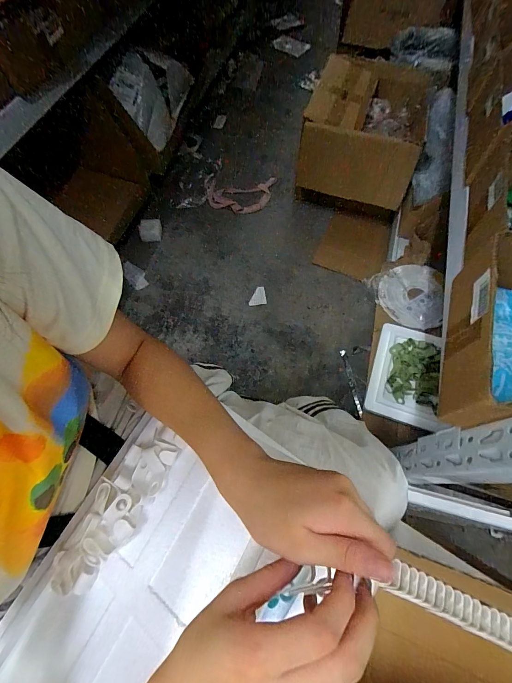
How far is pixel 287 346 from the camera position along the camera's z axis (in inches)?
34.95

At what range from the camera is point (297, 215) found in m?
1.059

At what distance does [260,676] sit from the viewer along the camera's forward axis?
0.150m

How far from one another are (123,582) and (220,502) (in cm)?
10.9

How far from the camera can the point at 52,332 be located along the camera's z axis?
0.253m

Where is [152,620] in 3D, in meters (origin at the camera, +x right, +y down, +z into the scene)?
(-0.086, 0.232, 0.261)

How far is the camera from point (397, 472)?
0.360 metres

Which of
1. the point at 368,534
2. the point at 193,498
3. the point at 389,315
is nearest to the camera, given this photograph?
the point at 368,534

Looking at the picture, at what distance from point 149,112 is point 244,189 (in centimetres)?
35.8

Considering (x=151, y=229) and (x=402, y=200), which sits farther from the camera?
(x=151, y=229)

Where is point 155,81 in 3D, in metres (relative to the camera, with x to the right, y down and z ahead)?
(-0.283, -0.734, 0.884)

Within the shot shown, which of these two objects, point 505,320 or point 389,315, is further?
point 389,315

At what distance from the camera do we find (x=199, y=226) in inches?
42.13

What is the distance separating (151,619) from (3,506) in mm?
152

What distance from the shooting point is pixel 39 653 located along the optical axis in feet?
0.906

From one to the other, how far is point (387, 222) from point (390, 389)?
0.568 meters

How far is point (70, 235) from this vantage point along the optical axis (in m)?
0.253

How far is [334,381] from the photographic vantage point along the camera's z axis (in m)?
0.843

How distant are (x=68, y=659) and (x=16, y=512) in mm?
137

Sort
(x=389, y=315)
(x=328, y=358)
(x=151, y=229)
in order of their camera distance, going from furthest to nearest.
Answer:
1. (x=151, y=229)
2. (x=328, y=358)
3. (x=389, y=315)

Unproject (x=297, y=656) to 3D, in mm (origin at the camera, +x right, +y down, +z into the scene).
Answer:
(20, 153, 152)

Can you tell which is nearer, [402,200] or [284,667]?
[284,667]
